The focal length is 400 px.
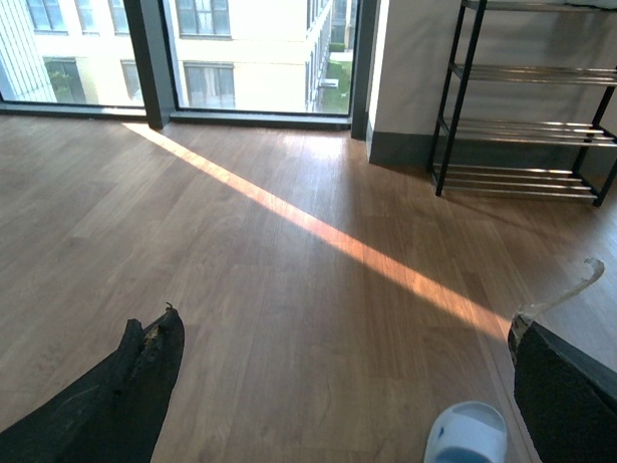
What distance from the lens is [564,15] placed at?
1.080m

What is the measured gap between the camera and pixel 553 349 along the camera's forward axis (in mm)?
84

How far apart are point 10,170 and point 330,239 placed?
1109 millimetres

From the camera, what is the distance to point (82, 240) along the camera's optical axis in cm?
97.4

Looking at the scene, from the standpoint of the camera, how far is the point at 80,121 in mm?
1745

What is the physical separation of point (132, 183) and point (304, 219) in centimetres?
57.8

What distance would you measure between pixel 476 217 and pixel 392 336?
0.536 m

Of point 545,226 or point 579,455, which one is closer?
point 579,455

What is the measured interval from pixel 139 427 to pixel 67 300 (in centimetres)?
85.3

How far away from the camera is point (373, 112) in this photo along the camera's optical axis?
1.348 m

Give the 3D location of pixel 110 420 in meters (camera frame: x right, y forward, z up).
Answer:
(-0.034, 0.068, -0.033)

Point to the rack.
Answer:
(534,104)

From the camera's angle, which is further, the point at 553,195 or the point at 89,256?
the point at 553,195

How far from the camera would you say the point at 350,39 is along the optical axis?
5.099 feet

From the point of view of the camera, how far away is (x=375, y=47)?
1.387 metres

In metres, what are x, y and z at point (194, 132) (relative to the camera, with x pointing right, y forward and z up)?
(-0.470, 1.651, 0.408)

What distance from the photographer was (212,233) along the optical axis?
1.007 metres

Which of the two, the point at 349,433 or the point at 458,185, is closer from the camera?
the point at 349,433
